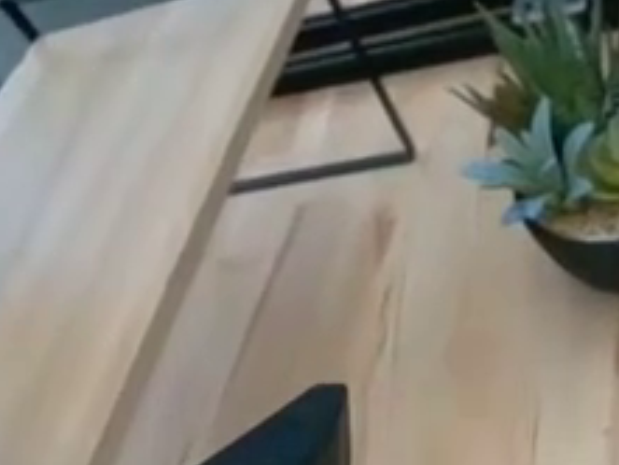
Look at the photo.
Pixel <77, 200>: how much farther than pixel <116, 329>? [millimetres] about 82 millimetres
What distance is there between pixel <329, 152> and pixel <116, 329>? [millimetres] about 306 millimetres
Could you estimate how far pixel <116, 163> is from the camera? [millimetres] about 443 millimetres
At what distance from the camera does pixel <77, 208> appear? [millimetres] about 430 millimetres
how far is pixel <116, 163> from pixel <200, 46> in real life
[millimetres] about 87 millimetres
For this image, determine the depth of pixel <553, 93>. [millimetres] about 415 millimetres
Estimate depth: pixel <329, 152>. [millimetres] about 633 millimetres
Does pixel <200, 46> sit beyond the 200 millimetres mark from the camera? Reply YES or NO. YES
